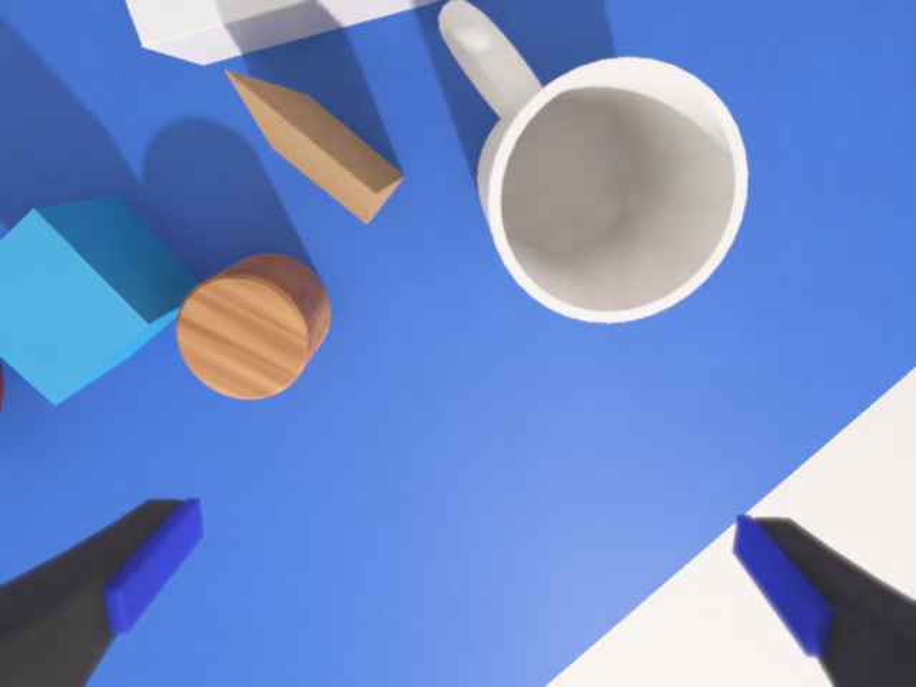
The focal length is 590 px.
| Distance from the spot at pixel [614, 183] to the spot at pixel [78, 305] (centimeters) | 21.3 |
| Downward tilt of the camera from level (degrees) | 71 |
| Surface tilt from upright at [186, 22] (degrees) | 90 |
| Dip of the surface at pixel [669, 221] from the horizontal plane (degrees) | 90 |
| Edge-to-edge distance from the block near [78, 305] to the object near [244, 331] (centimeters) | 0.6 |
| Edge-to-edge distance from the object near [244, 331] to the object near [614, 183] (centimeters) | 7.9 |
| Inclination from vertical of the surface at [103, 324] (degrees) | 90 |
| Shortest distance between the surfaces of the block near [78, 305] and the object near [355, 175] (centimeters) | 6.6 |
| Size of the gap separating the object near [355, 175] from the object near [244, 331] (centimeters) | 3.2 |
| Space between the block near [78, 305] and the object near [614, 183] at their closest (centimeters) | 12.9 |
